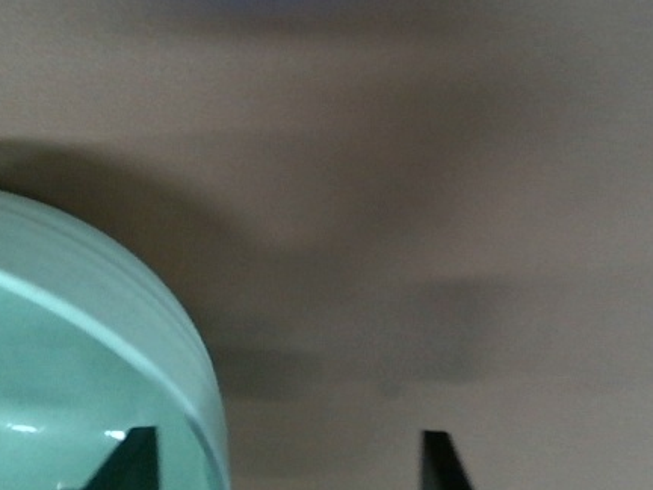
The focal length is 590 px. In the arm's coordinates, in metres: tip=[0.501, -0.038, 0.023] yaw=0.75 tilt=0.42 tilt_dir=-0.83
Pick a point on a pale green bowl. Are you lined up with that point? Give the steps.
Pale green bowl: pixel (11, 338)
Where the gripper would land: (297, 377)
Gap right in the picture ≈ -0.079 m
Gap up in the picture ≈ 0.028 m
Picture right, in the arm's axes = (cos(yaw), sin(yaw)) = (cos(0.75), sin(0.75)) = (0.732, 0.682)
Picture up, in the arm's axes = (-sin(yaw), cos(yaw)) = (-0.682, 0.732)
Move = gap right × picture right + gap up × picture up = -0.079 × (0.732, 0.682) + 0.028 × (-0.682, 0.732) = (-0.077, -0.033) m
New position = tip + move = (0.501, -0.038) + (-0.077, -0.033) = (0.424, -0.071) m
Distance to move = √((-0.077)² + (-0.033)²) = 0.084 m
Lined up (within 0.02 m)? 0.084 ≥ 0.02, so no
